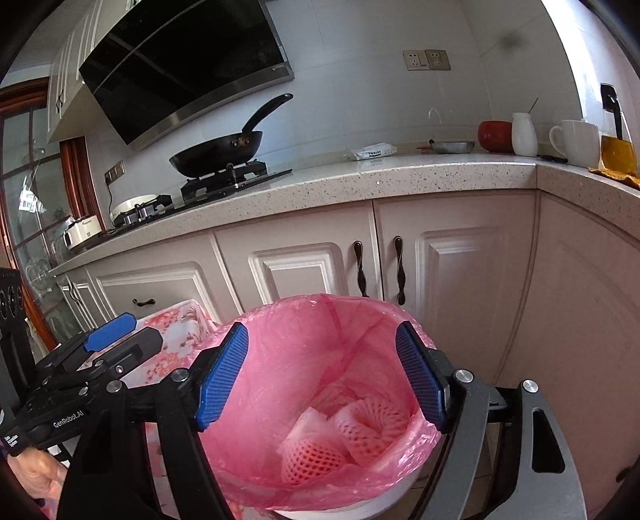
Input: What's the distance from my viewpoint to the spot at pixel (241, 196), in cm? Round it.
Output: around 36 centimetres
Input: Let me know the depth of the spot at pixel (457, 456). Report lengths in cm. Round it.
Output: around 4 centimetres
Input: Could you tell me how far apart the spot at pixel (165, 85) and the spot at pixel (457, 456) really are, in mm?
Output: around 1182 millimetres
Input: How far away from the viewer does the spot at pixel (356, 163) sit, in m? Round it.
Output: around 0.54 metres
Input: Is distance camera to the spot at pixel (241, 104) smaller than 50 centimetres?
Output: no
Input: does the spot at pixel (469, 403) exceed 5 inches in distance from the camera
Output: no
